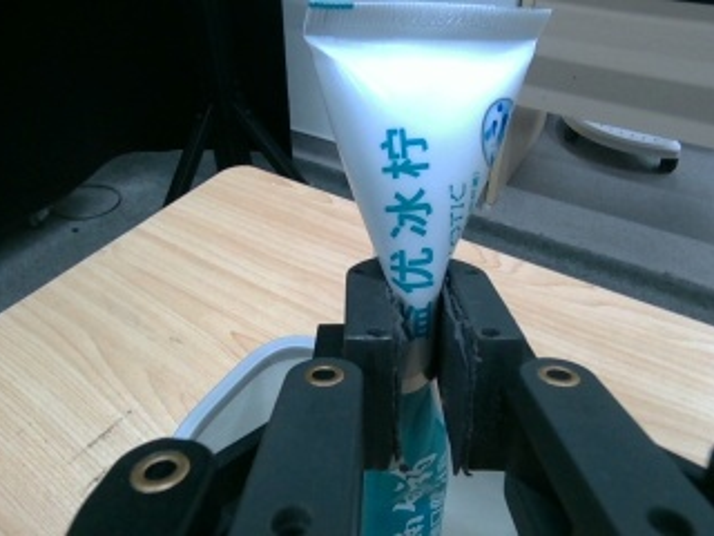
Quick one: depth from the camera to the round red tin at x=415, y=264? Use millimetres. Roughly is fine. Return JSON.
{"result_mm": null}

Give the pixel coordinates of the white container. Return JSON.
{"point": [235, 407]}

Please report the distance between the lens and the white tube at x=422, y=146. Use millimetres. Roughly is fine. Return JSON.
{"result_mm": 79}

